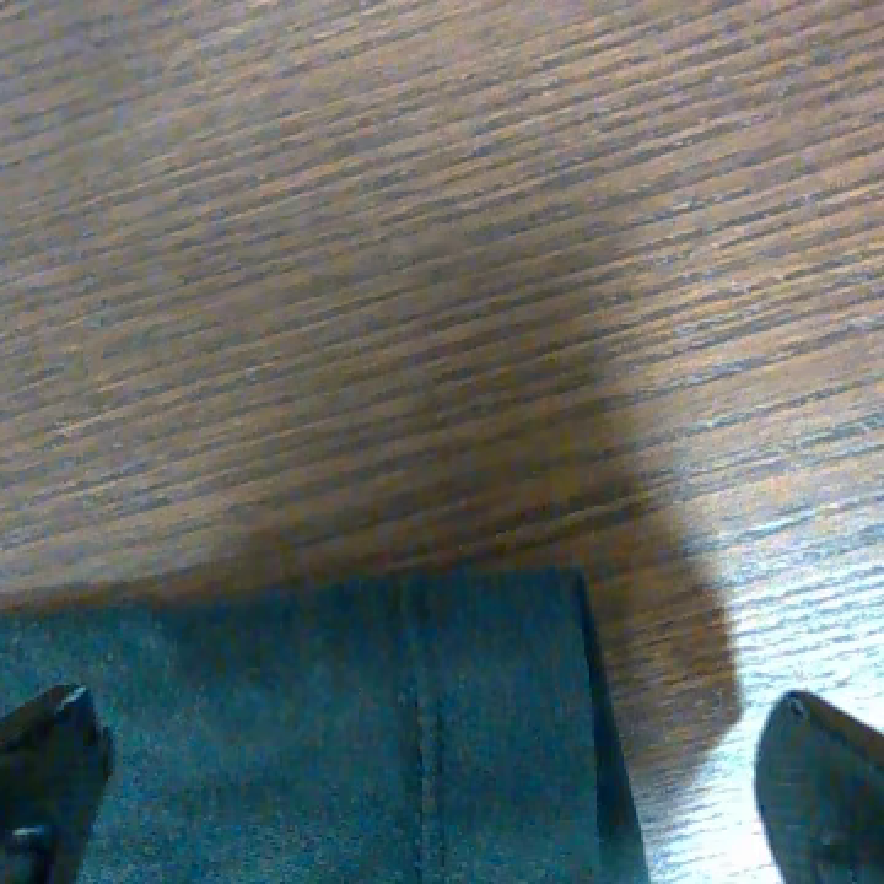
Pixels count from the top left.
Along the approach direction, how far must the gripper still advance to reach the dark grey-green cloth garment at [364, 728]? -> Approximately 0.3 in.
